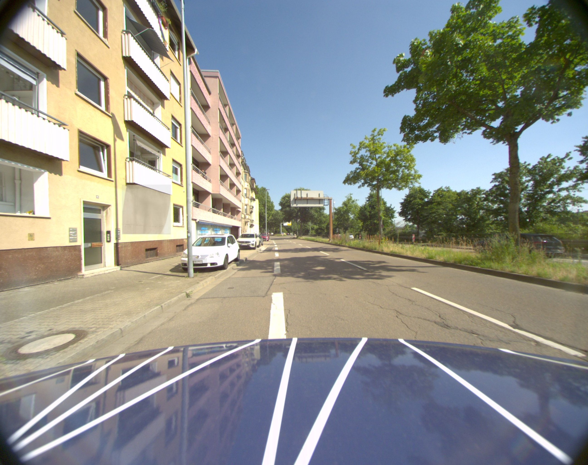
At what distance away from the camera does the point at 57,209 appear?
6.40 metres

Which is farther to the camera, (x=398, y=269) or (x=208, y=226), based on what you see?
(x=208, y=226)

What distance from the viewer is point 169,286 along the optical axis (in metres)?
6.61

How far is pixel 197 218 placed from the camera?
646 inches

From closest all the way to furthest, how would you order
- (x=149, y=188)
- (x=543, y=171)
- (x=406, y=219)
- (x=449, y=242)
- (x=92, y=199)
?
(x=92, y=199), (x=149, y=188), (x=543, y=171), (x=449, y=242), (x=406, y=219)

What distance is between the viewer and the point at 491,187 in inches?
878

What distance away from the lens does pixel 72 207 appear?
22.6 ft

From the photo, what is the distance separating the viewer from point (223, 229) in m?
24.3

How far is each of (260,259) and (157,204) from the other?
6.71m

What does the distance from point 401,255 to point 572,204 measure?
2038 centimetres

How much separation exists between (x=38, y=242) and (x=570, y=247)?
2190cm

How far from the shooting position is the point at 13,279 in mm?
5351

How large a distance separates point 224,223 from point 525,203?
3144cm

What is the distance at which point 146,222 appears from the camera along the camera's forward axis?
10.3 m

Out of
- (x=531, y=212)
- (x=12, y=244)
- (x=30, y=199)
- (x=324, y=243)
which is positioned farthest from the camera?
(x=324, y=243)

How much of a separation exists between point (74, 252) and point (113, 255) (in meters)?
1.61

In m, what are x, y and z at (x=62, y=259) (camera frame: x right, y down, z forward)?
(-7.38, 0.78, 6.54)

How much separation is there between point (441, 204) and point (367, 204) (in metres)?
15.4

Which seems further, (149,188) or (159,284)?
(149,188)

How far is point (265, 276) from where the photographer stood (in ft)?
26.8

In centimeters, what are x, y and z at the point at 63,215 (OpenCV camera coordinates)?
(-737, -63, 658)

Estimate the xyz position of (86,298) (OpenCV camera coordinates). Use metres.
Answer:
(-5.40, 1.63, 5.33)

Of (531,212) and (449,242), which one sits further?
(449,242)
